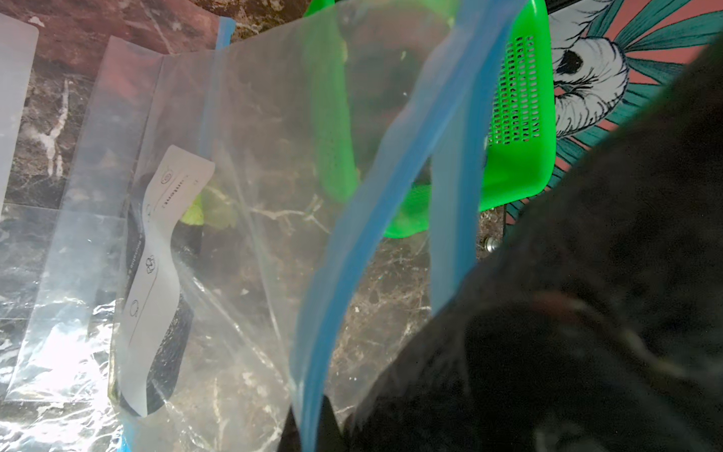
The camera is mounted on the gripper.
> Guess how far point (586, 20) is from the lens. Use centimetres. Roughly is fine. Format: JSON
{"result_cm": 65}
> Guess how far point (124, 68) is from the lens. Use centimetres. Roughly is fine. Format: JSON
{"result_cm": 25}
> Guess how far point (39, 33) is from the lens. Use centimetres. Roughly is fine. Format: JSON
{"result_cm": 21}
